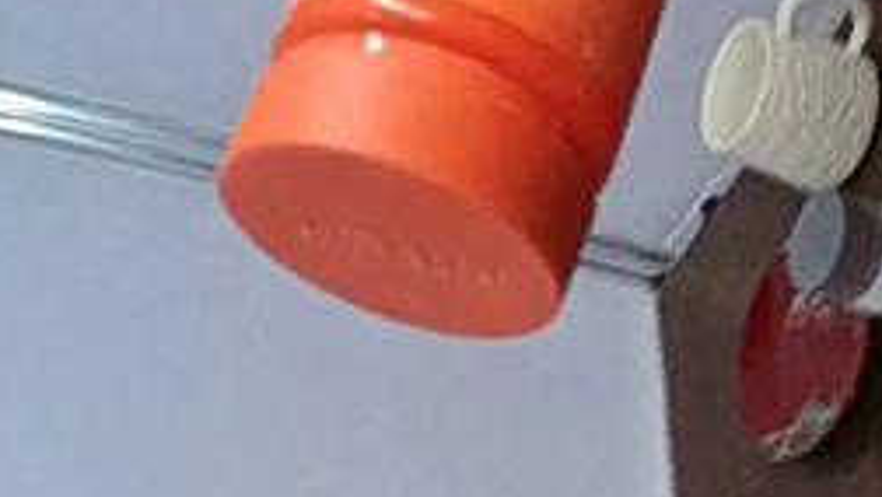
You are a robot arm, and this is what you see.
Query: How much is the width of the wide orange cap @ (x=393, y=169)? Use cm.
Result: 4.7 cm
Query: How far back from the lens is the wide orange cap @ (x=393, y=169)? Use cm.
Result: 14.3 cm
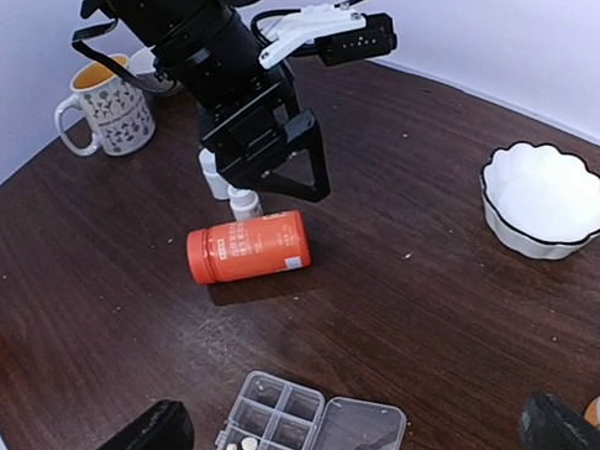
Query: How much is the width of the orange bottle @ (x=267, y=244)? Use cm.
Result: 5.0 cm
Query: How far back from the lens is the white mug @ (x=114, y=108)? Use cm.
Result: 46.9 cm
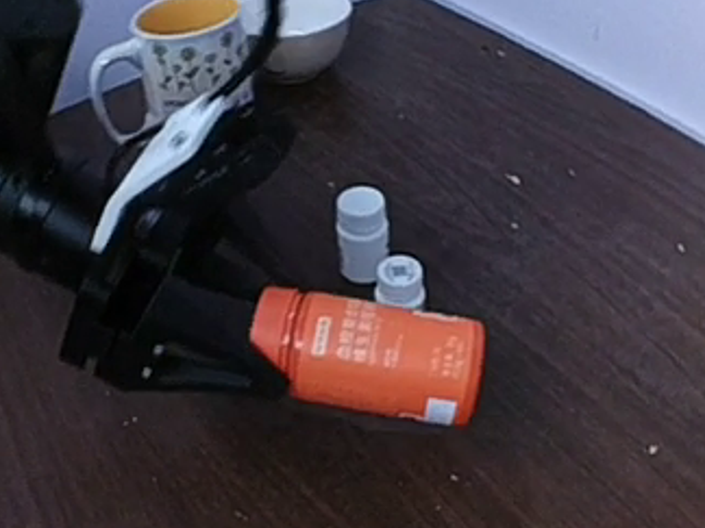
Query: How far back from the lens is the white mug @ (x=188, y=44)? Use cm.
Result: 49.2 cm
